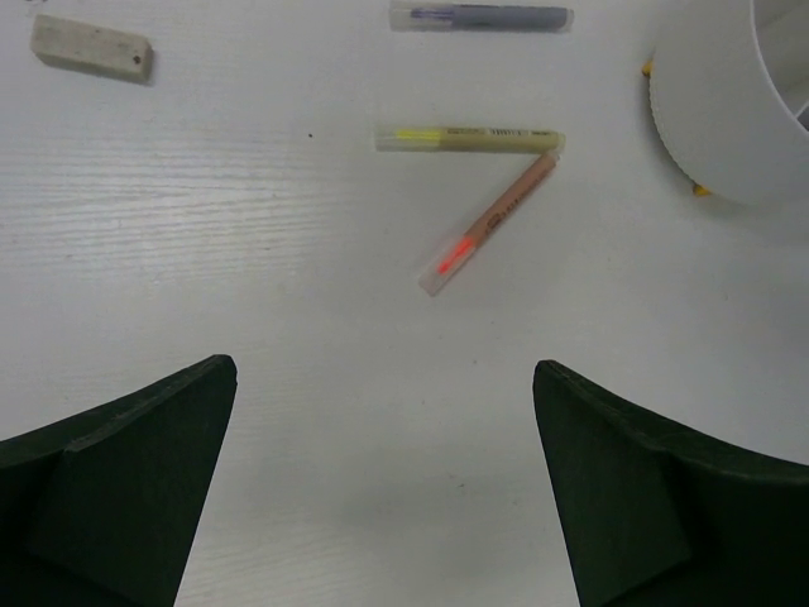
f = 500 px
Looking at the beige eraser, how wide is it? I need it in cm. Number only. 2.3
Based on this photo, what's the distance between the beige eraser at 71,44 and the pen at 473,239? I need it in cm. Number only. 24.0
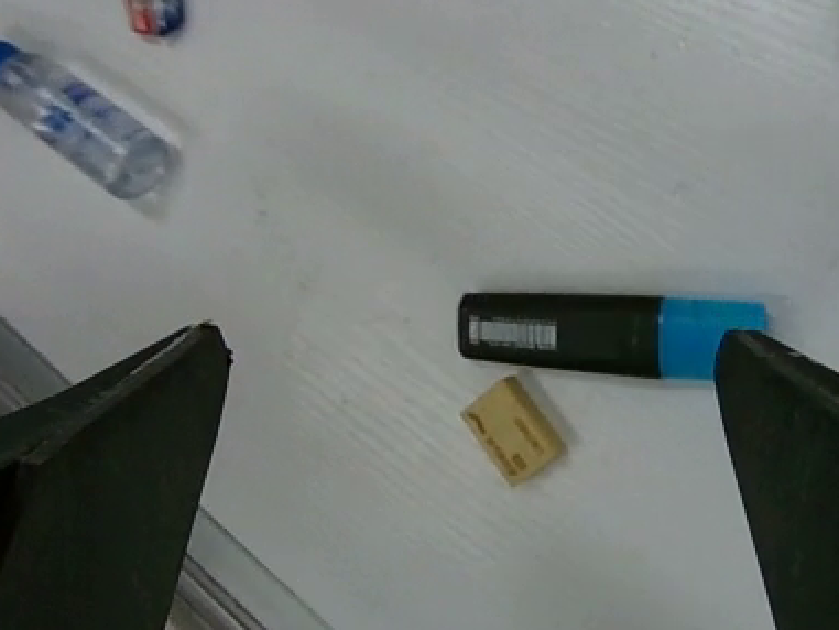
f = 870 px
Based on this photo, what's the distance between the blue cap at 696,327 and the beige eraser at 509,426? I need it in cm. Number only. 7.4
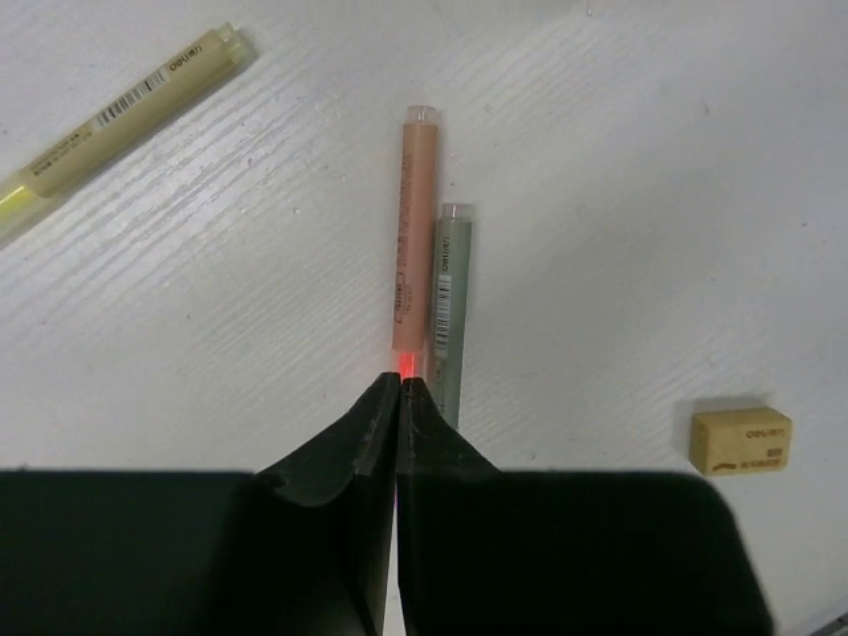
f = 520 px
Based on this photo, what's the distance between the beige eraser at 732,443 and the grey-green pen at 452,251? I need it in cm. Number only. 12.9
